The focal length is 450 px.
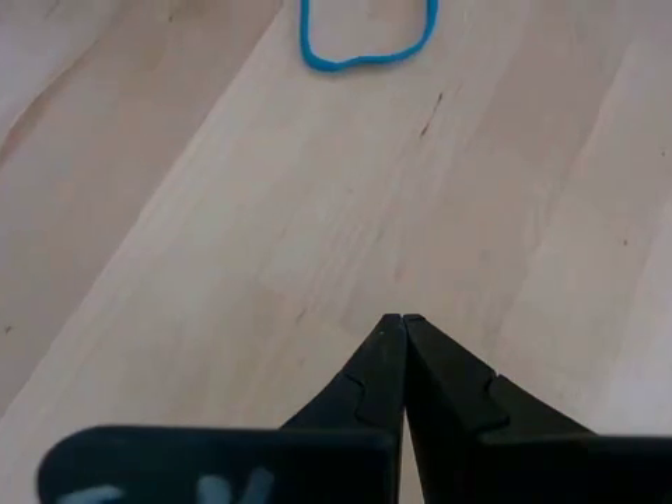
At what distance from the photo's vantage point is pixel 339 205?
0.570ft

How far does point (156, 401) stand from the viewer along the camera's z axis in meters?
0.153

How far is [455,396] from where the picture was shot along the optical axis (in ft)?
0.216

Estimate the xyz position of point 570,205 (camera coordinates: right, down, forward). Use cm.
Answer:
(10.1, -2.0, 19.2)

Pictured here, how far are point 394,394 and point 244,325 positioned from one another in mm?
103

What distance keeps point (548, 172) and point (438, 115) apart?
54 mm

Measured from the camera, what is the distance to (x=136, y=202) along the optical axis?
0.528 ft

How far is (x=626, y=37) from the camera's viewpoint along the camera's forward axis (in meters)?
0.210

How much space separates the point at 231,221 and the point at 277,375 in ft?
0.189

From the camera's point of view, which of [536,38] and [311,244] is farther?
[536,38]

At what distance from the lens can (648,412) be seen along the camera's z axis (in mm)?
184

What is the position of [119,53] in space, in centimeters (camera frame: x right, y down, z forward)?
(-7.9, -7.3, 16.7)

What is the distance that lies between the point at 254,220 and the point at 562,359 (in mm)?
134

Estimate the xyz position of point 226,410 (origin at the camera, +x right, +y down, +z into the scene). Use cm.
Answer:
(-3.8, 5.5, 15.6)

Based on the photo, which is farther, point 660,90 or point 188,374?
point 660,90

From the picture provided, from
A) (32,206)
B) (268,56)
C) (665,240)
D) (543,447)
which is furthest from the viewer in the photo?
(665,240)

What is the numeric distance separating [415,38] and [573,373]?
0.153 m

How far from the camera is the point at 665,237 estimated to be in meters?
0.198

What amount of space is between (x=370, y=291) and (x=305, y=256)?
0.090 ft

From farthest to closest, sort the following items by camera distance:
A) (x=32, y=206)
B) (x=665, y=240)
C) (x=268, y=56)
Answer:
1. (x=665, y=240)
2. (x=268, y=56)
3. (x=32, y=206)

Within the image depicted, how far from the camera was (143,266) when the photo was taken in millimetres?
158

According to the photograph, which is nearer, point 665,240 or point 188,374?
point 188,374

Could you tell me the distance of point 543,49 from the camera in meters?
0.201
